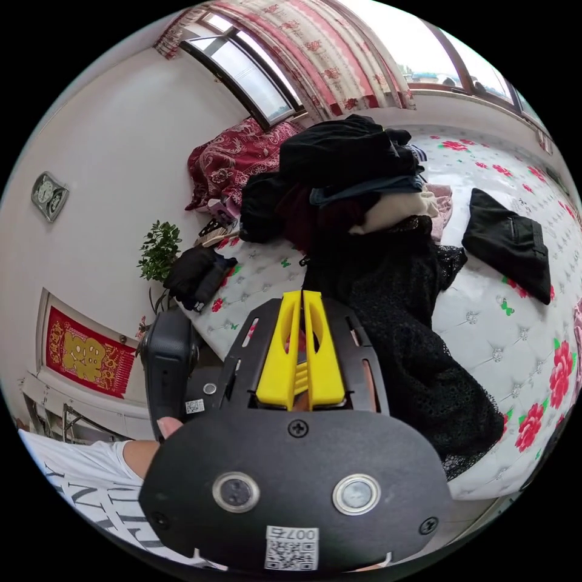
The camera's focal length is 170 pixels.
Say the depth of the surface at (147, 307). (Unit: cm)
About 121.0 centimeters from the camera.
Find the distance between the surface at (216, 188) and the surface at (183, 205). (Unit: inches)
My estimate is 16.3 inches.
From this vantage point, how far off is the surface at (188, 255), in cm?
Estimated at 82.8 centimeters.
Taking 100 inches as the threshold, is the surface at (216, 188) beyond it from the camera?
No.
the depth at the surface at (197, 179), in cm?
Roughly 124.6 centimeters from the viewpoint.
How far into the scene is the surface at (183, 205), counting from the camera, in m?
It's roughly 1.307 meters from the lens.
